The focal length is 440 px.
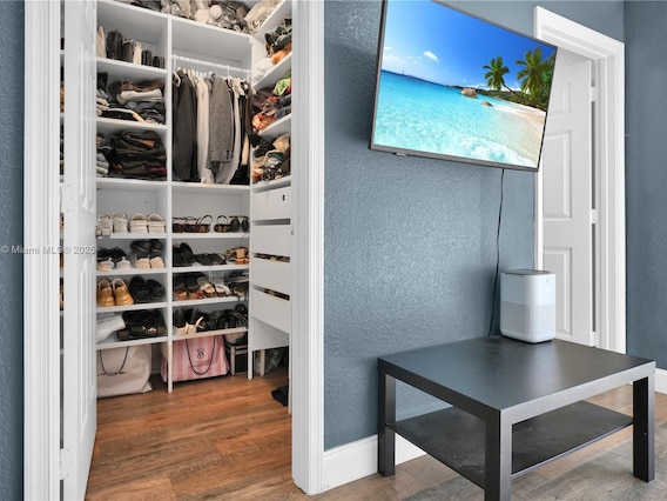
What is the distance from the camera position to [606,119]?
2786 millimetres

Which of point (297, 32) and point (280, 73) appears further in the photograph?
point (280, 73)

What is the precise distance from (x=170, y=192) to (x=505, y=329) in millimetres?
2050

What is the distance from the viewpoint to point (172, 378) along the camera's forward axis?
8.83 ft

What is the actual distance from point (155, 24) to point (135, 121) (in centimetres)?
69

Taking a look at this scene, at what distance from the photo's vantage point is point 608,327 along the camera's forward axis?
9.22 ft

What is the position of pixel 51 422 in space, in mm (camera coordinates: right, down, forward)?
(-775, 472, 1185)

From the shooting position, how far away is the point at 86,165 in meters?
1.58

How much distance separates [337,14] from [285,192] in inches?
36.4

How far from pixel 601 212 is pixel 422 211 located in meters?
1.59

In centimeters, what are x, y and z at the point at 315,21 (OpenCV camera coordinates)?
(-7, -83, 160)

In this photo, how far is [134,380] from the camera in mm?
2624

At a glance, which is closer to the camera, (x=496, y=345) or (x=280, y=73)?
(x=496, y=345)

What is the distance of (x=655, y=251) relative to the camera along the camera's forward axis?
2.67m

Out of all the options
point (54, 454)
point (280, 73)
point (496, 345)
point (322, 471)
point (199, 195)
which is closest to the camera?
point (54, 454)

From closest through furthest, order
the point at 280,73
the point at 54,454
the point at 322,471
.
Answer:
1. the point at 54,454
2. the point at 322,471
3. the point at 280,73

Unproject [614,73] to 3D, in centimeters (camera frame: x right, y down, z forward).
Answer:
(173, -109, 277)

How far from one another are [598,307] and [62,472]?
296 centimetres

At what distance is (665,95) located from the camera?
8.61ft

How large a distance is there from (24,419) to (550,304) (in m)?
2.01

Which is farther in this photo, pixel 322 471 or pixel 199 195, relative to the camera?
pixel 199 195

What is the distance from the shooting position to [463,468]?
4.64ft

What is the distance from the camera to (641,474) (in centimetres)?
172
